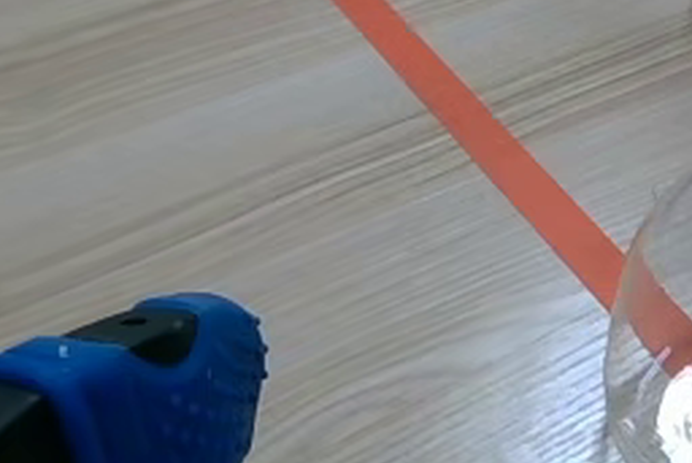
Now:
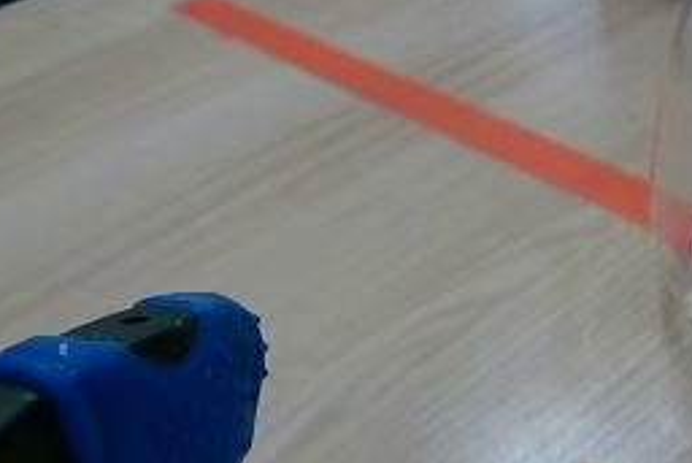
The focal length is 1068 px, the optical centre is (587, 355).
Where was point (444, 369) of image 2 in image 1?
[404, 433]
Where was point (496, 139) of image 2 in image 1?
[529, 188]
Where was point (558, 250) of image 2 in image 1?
[540, 331]
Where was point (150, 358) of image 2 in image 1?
on the gripper
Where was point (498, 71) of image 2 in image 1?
[558, 106]
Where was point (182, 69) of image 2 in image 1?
[281, 28]
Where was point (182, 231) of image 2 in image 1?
[233, 222]
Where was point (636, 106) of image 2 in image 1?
[667, 182]
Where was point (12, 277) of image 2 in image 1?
[84, 236]
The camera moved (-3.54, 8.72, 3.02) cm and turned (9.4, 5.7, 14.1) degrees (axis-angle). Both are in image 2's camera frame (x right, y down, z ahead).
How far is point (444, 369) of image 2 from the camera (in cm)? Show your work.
In image 1: (404, 433)
Lens distortion: small
Corrected for the turn = (404, 433) rotated by (-9.4, -5.7, -14.1) degrees = (334, 674)
Disparity in y = 674 - 369 = 305 px
Pixels from centre = 674 - 355 = 319 px
Depth = (focal length · move down - pixels from centre · move ahead) / disparity = (1068 · 8.72 - 319 · 3.02) / 305 = (9312.96 - 963.38) / 305 = 8349.58 / 305 = 27.4 cm
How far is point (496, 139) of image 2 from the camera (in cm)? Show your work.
In image 1: (529, 188)
Lens distortion: small
Corrected for the turn = (529, 188) rotated by (-9.4, -5.7, -14.1) degrees = (406, 394)
Disparity in y = 394 - 139 = 255 px
Pixels from centre = 394 - 355 = 39 px
Depth = (focal length · move down - pixels from centre · move ahead) / disparity = (1068 · 8.72 - 39 · 3.02) / 255 = (9312.96 - 117.78) / 255 = 9195.18 / 255 = 36.1 cm
